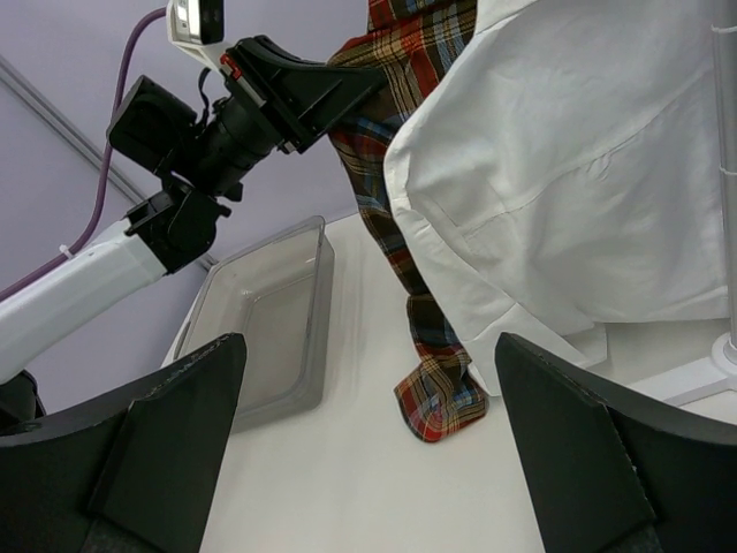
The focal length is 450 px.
<question>how far forward along the gripper's pointing direction is the white shirt at (554,173) relative to the finger tips
Roughly is fine.</question>
<answer>approximately 19 centimetres</answer>
<question>Where is the plaid shirt at (416,37) left-right relative to the gripper fingers, and how far? Roughly is fine.</question>
<answer>right 4 centimetres</answer>
<question>How far left/right must the TCP travel to sit in line with the white shirt at (554,173)? Roughly is fine.</question>
<answer>right 13 centimetres</answer>
<question>Work out how far the plaid shirt at (416,37) is from the camera's viewpoint. Roughly is fine.</question>
<answer>approximately 35 centimetres</answer>
